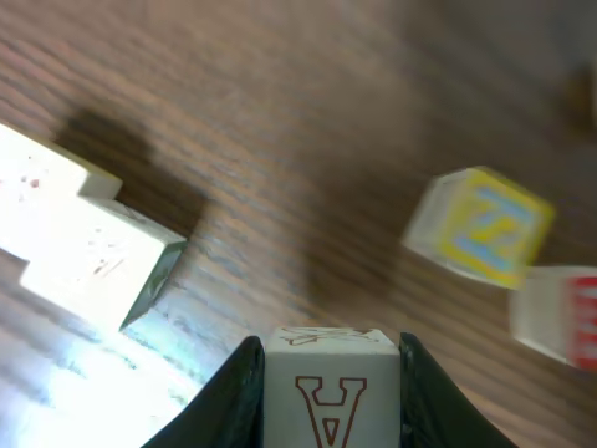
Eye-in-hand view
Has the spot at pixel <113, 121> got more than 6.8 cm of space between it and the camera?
yes
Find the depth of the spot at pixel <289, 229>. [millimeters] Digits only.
154
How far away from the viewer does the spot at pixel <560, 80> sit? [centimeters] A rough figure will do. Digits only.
16
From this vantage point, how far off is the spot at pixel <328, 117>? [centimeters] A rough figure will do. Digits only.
15
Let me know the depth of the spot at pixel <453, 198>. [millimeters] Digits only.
131
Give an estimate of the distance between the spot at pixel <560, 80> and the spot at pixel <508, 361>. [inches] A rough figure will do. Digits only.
5
